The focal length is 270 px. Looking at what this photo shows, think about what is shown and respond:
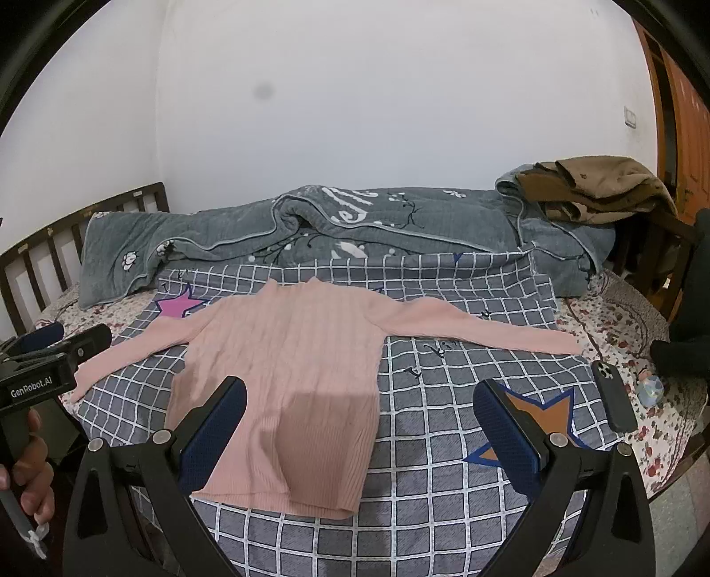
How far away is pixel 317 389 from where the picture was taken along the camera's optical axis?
356 mm

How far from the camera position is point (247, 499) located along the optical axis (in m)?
0.243

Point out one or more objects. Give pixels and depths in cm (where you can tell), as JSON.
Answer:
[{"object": "sheet", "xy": [435, 444], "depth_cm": 28.3}, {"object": "black phone", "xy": [615, 395]}]

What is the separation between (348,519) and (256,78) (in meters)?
1.341

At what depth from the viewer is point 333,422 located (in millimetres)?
309

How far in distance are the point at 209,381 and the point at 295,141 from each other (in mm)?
928

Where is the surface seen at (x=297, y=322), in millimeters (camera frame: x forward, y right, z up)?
(515, -121, -39)

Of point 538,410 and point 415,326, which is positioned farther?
point 415,326

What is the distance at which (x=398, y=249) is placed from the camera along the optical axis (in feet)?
2.167

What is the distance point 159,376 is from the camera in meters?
0.374

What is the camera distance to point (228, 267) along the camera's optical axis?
2.189ft

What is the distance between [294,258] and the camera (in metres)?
0.679

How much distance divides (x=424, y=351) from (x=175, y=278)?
0.667 metres

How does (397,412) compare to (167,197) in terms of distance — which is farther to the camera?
(167,197)

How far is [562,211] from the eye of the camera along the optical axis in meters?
0.516

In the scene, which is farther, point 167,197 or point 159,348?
point 167,197

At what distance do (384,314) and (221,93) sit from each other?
1160 millimetres

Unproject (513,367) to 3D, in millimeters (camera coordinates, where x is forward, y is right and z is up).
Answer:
(370, 236, -100)
